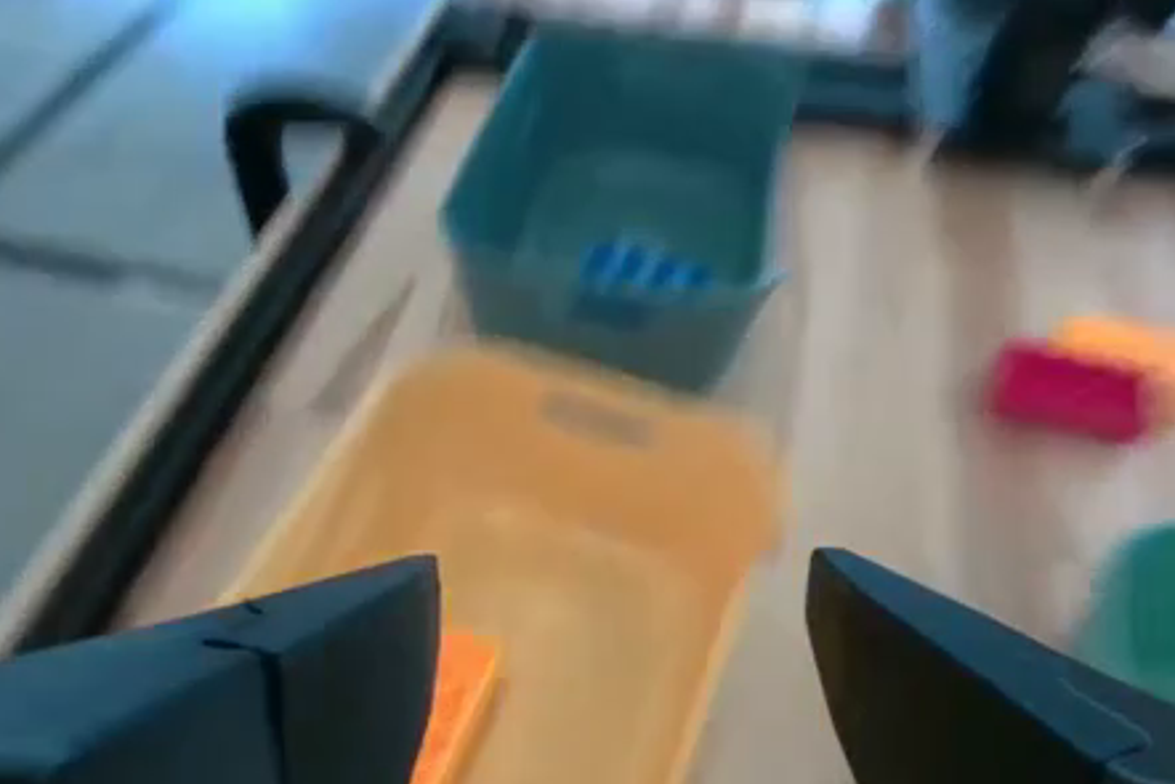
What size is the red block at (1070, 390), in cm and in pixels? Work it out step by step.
Physical size ~ 6.9 cm
Endpoints: (992, 374), (1150, 408)
Size in pixels = sqrt((1150 - 992)**2 + (408 - 374)**2) = 162 px
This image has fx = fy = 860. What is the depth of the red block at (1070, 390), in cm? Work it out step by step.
Distance from the camera = focal length * physical size / size in pixels = 860 * 6.9 / 162 = 36.6 cm
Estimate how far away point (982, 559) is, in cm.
35.2
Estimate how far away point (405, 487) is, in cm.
33.3
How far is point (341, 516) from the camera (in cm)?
29.6
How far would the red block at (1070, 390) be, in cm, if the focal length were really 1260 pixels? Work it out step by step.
Distance from the camera = focal length * physical size / size in pixels = 1260 * 6.9 / 162 = 53.7 cm
